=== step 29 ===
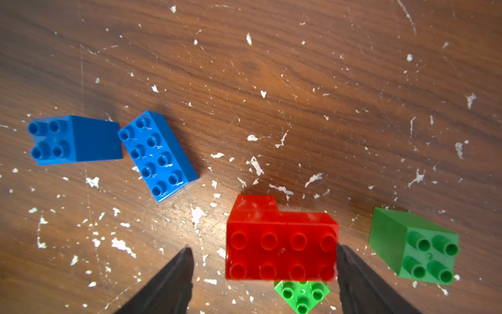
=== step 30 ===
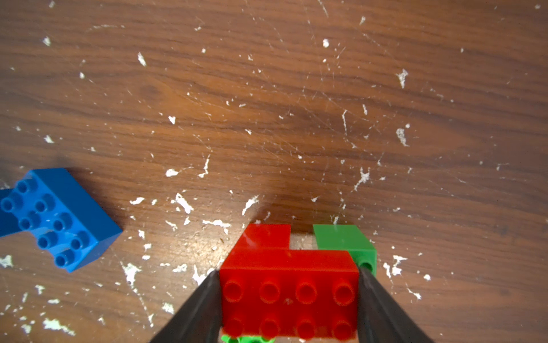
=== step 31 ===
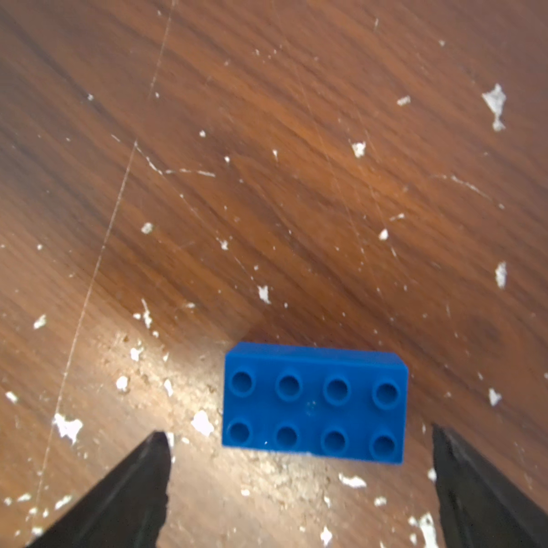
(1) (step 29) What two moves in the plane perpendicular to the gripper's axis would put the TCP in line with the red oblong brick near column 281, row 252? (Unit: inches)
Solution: right 0.5 inches, up 0.1 inches
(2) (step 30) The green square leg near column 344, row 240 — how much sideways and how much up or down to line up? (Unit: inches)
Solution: right 1.4 inches, up 0.1 inches
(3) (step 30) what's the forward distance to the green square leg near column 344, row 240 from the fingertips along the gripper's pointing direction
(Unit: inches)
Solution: 1.0 inches
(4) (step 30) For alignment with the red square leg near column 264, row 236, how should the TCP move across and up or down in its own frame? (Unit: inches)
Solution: left 0.5 inches, up 0.0 inches
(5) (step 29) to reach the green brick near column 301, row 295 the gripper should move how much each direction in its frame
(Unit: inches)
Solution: right 1.3 inches, down 2.4 inches, forward 0.6 inches
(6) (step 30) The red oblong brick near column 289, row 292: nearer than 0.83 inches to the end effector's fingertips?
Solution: yes
